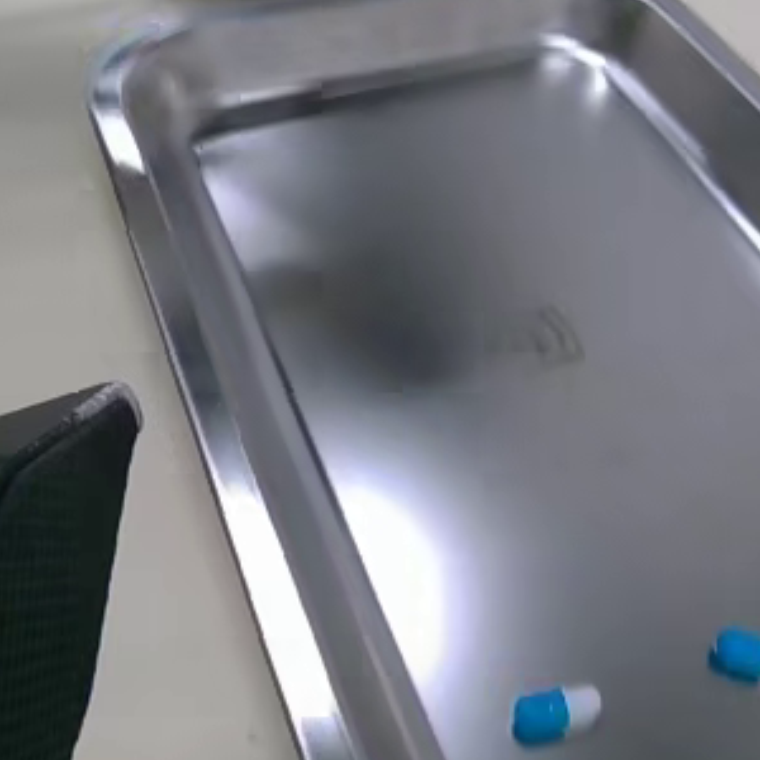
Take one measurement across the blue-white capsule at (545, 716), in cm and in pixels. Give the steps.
Physical span ≈ 1.9 cm
Edges: (513, 725), (599, 703)
Span in pixels = √((599 - 513)² + (725 - 703)²) = 89 px
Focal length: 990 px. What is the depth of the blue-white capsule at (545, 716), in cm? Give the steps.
Depth = focal length × physical span / span in pixels = 990 × 1.9 / 89 = 21.1 cm
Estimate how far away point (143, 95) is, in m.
0.31
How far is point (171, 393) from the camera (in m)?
0.26
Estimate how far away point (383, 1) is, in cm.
33.7
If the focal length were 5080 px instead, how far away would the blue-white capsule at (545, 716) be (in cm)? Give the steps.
Depth = focal length × physical span / span in pixels = 5080 × 1.9 / 89 = 108.4 cm
